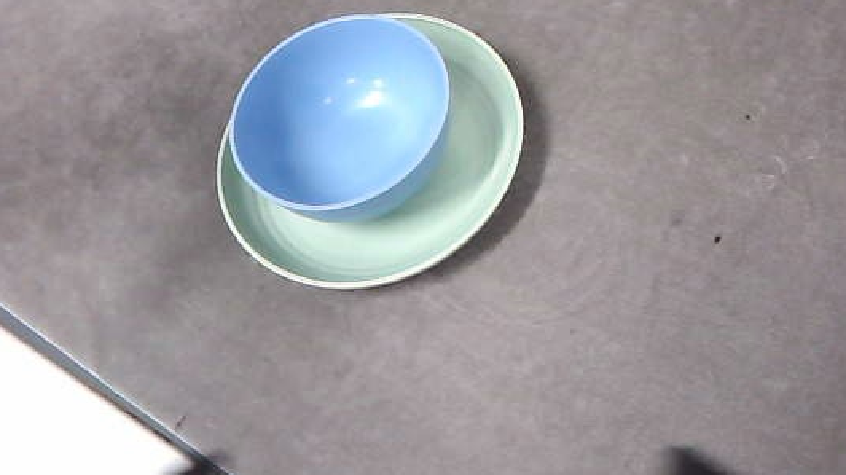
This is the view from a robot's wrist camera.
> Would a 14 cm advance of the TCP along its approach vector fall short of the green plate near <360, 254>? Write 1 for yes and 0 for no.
1
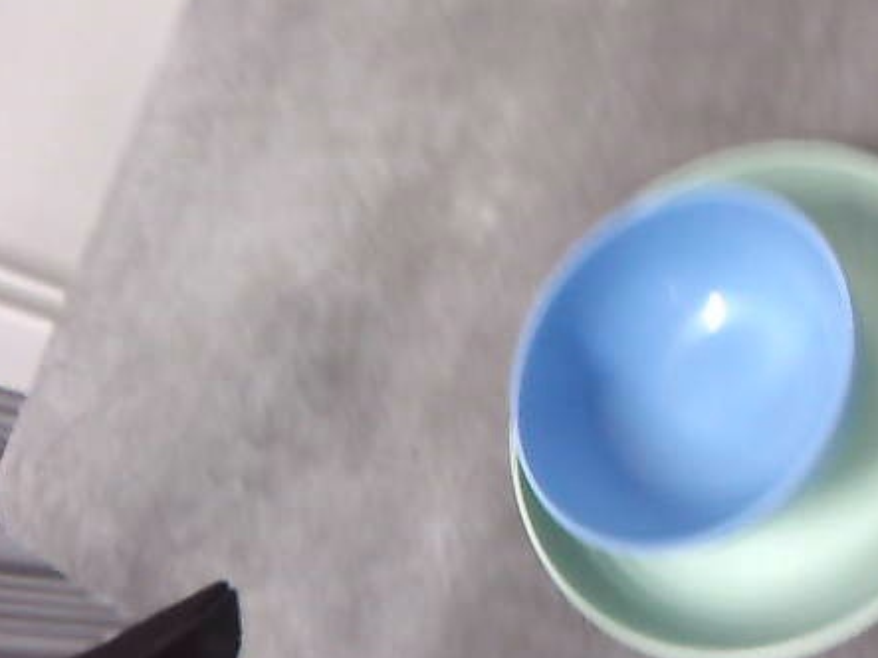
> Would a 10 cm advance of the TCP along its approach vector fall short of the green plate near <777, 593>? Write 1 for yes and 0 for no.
1
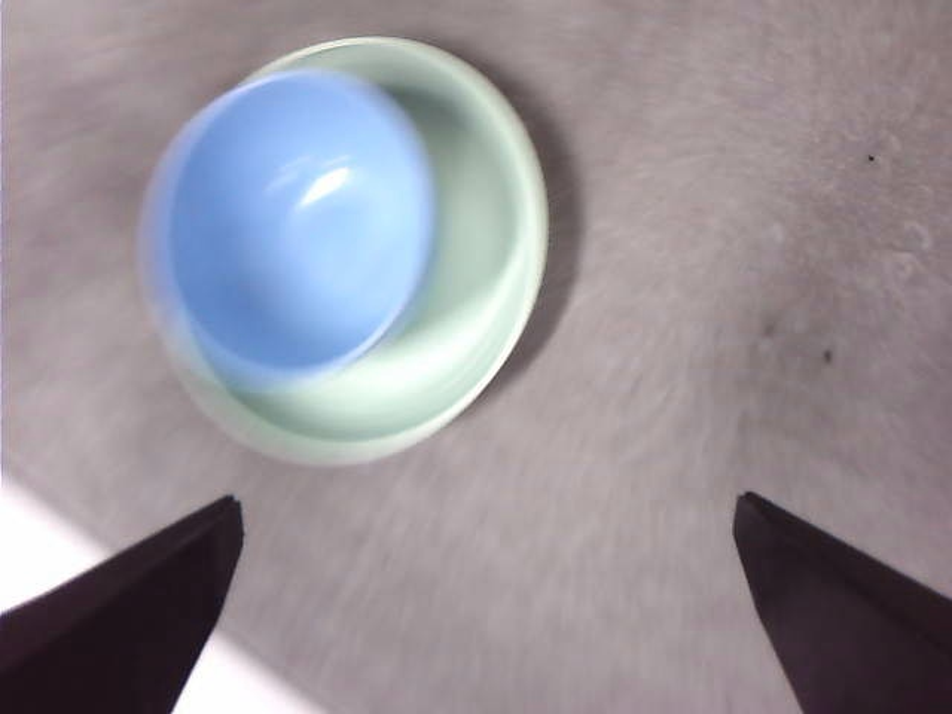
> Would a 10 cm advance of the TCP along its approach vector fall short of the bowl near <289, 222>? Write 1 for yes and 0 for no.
1
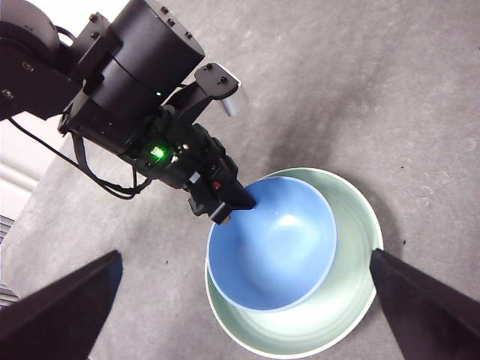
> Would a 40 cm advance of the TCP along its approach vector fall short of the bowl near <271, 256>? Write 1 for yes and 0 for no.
0
